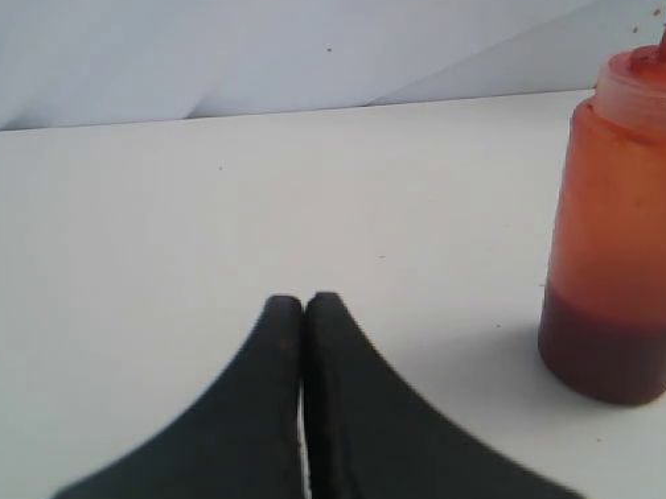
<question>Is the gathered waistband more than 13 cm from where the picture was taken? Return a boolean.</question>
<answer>not visible</answer>
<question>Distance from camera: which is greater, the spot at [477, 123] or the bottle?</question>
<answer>spot at [477, 123]</answer>
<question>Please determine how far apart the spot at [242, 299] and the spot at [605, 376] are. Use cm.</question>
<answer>21.6</answer>
